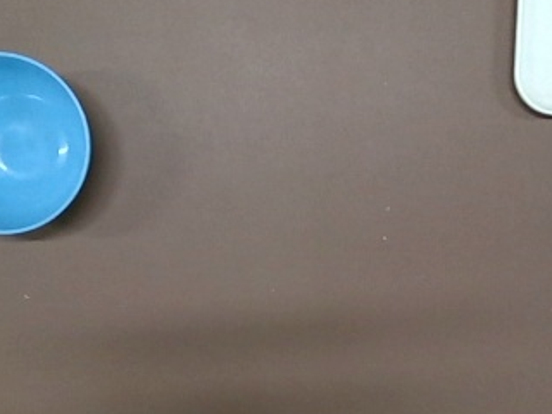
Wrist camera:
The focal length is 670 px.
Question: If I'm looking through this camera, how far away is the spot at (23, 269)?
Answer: 0.56 m.

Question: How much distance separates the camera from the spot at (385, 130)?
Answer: 0.55 m.

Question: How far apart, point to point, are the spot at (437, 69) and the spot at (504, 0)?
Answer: 0.08 m.

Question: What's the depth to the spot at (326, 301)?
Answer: 0.56 m.

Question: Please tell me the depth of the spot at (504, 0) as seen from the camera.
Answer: 0.54 m.

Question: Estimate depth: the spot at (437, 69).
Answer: 0.55 m.

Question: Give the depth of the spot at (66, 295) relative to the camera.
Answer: 0.56 m.

